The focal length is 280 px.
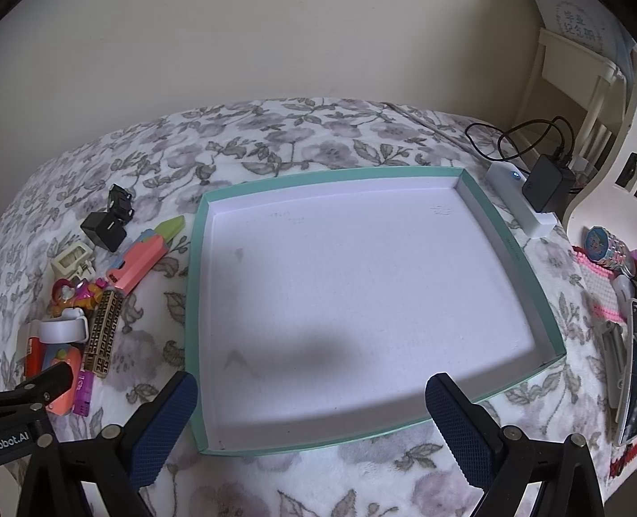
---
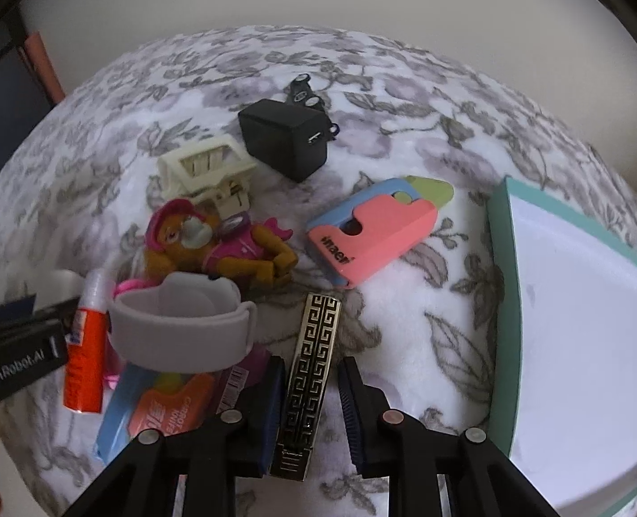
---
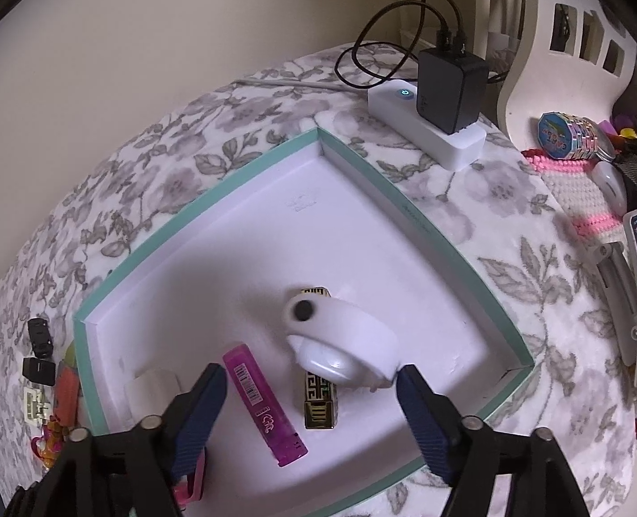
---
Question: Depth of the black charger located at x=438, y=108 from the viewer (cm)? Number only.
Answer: 17.6

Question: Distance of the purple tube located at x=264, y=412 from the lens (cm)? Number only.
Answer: 13.8

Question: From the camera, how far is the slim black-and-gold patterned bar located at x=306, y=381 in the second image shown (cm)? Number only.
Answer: 10.5

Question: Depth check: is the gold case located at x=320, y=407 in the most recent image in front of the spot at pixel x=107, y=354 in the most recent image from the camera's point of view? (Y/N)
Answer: Y

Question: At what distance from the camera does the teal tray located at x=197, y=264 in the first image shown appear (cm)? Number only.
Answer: 21.2

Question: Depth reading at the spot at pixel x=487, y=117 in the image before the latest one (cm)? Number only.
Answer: 22.3

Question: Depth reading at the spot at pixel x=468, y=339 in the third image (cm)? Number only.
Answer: 14.6

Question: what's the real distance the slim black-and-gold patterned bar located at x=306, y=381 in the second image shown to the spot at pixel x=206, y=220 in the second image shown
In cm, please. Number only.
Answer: 8.9

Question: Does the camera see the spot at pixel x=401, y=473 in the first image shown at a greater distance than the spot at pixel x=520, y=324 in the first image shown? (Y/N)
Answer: N

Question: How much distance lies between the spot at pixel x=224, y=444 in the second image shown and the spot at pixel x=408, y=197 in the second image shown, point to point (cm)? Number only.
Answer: 14.0

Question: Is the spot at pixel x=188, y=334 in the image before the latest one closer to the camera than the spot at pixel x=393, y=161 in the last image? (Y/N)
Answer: Y

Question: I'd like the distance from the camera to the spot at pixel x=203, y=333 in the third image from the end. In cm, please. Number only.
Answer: 19.2

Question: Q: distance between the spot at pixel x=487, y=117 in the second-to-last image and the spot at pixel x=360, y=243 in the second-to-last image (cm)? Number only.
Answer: 23.8

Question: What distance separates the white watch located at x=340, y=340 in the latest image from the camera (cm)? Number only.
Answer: 10.2

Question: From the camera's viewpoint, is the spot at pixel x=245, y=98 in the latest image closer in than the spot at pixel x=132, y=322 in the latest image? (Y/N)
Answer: N

